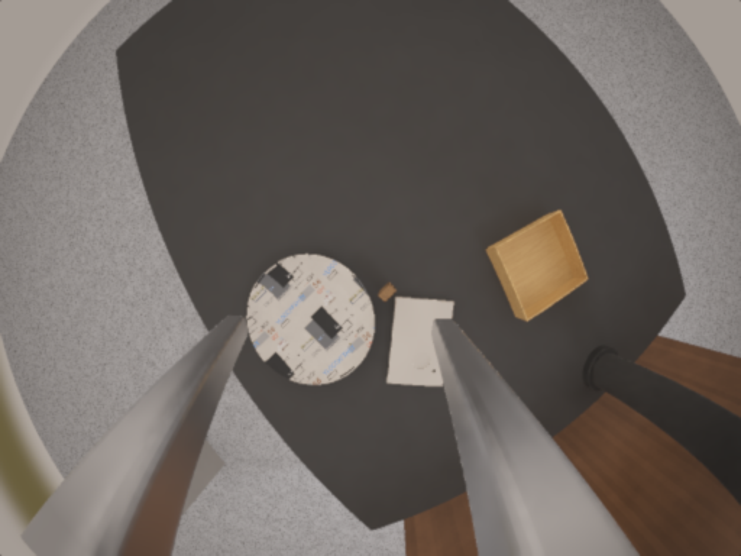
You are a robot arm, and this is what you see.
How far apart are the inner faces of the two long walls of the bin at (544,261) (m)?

0.118

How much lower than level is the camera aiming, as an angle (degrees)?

87

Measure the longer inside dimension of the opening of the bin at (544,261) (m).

0.132

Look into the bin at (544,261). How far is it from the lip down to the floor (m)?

0.039

